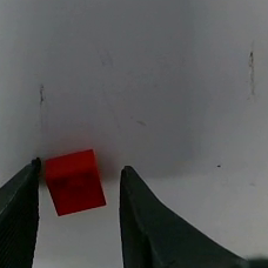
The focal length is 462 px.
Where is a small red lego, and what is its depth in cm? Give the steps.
Pixel: (74, 181)
Opposite edges: (68, 154), (80, 211)
Apparent span = √((80 − 68)² + (211 − 154)²) = 58 px
Real span ≈ 1.9 cm
Distance from the camera = focal length × real span ÷ apparent span = 462 × 1.9 ÷ 58 = 15.1 cm
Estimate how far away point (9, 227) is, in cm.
10.4
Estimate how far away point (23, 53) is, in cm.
13.2
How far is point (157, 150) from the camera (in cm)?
15.2
